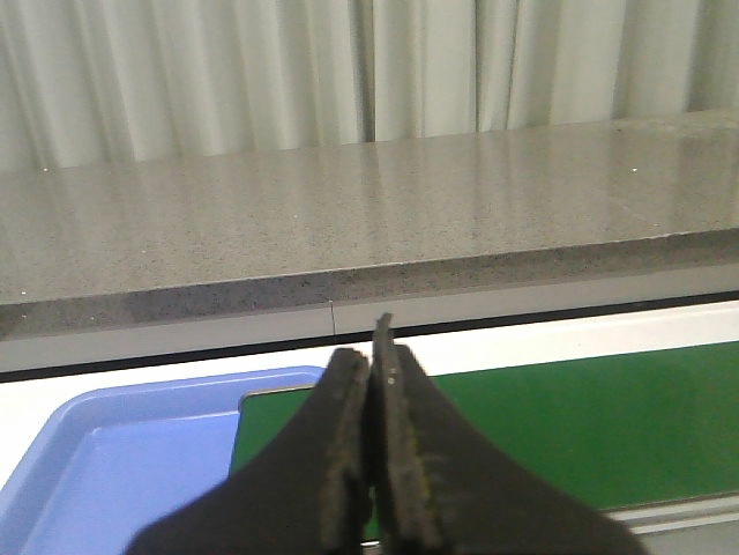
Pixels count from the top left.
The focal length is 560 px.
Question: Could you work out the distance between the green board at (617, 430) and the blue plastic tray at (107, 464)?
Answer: 0.418m

